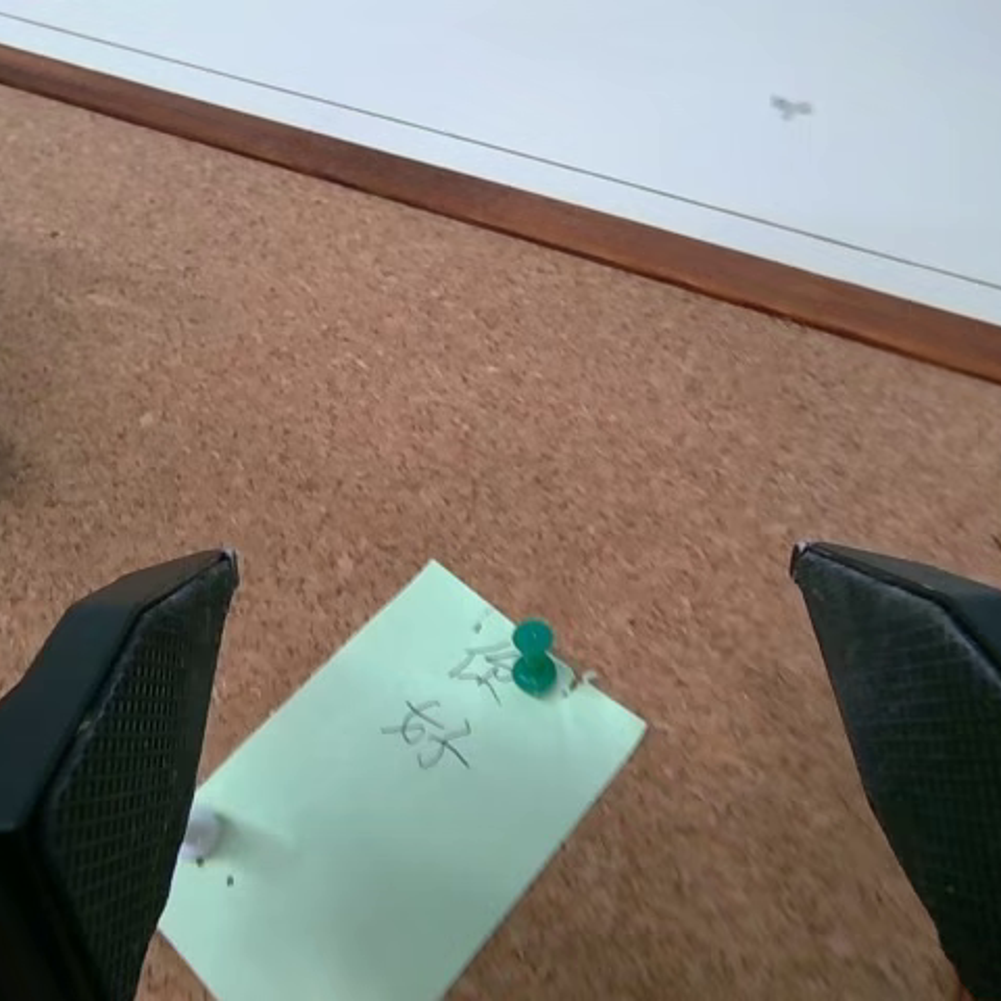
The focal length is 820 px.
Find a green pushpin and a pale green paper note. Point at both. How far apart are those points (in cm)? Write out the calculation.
Green pushpin: at (534, 668), depth ≈ 14.0 cm
Pale green paper note: at (372, 860), depth ≈ 12.9 cm
Gap across the image ≈ 3.9 cm
Depth gap = 14.0 - 12.9 = 1.1 cm
Distance = √(gap across the image² + depth gap²) = √(3.9² + 1.1²) = 4.1 cm
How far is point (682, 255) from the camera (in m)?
0.209
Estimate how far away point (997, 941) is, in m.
0.065
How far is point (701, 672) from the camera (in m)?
0.145
